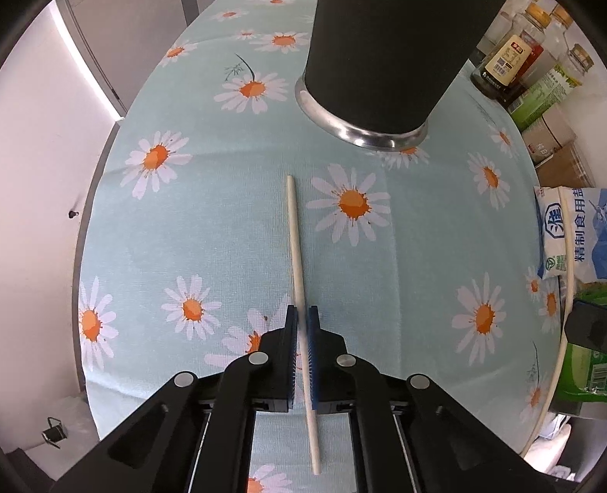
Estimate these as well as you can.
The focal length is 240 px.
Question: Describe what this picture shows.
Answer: A black two-fingered gripper is positioned at a thin wooden stick on a light blue flowered tablecloth, with a black cylindrical container ahead and jars and packets off to the right.

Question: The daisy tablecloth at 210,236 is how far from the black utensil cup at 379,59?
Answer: 14.4 centimetres

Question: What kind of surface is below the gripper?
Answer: A table with a light blue floral cloth

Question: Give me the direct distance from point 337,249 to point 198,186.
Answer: 9.9 centimetres

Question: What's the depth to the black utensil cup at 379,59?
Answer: 9.7 centimetres

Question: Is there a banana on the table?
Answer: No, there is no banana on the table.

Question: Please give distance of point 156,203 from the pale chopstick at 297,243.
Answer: 10.0 centimetres

